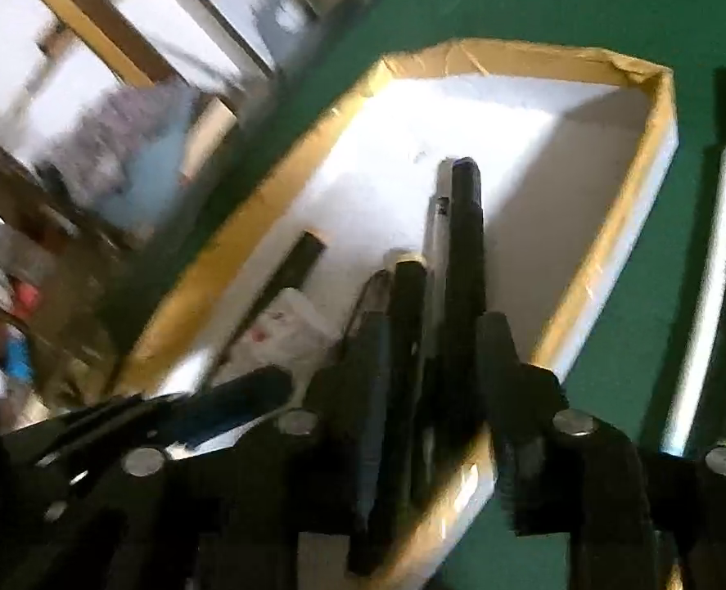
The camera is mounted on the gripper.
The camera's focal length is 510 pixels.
[request] Tell me how far into the scene the thin white rod sits, measured from the camera. In meters, please. Just the number.
[reply] 0.153
[request] Would the point at (555, 433) be farther from the viewpoint than the long black tube at pixel (464, 248)?
[reply] No.
